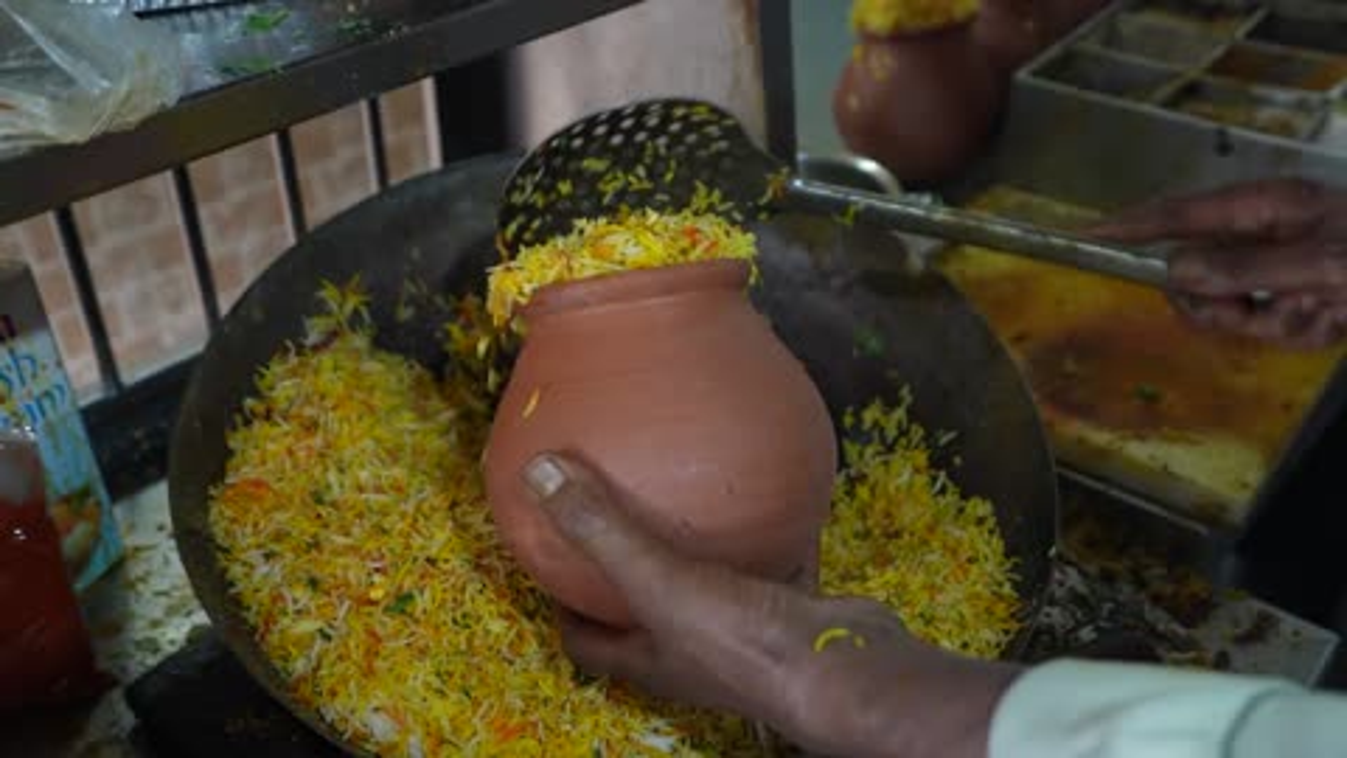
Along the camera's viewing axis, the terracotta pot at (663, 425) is 84.6 centimeters out.
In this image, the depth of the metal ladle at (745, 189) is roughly 103.1 centimeters.
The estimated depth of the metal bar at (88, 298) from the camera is 121.4 centimeters.
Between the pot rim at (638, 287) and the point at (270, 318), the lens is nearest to the pot rim at (638, 287).
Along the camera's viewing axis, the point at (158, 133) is 78.2 centimeters out.
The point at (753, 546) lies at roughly 85.6 centimeters from the camera.
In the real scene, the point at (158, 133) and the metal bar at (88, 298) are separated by 46.2 centimeters, point to point.
